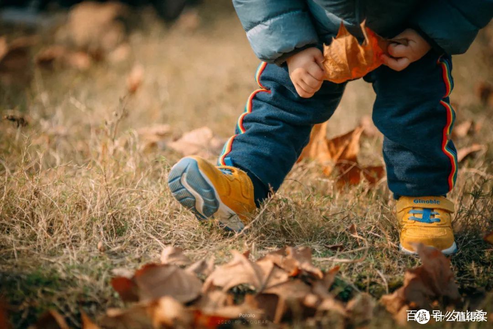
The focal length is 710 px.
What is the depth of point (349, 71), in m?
0.821
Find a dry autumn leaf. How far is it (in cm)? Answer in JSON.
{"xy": [158, 283], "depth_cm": 71.6}
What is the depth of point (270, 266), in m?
0.748
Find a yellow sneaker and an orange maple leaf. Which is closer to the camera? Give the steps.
Yellow sneaker: at (213, 191), depth ≈ 83.5 cm
Orange maple leaf: at (340, 156), depth ≈ 108.3 cm
Depths: 83.5 < 108.3
Closer: yellow sneaker
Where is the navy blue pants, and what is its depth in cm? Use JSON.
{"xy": [392, 115], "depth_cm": 88.4}
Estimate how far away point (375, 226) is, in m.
0.898
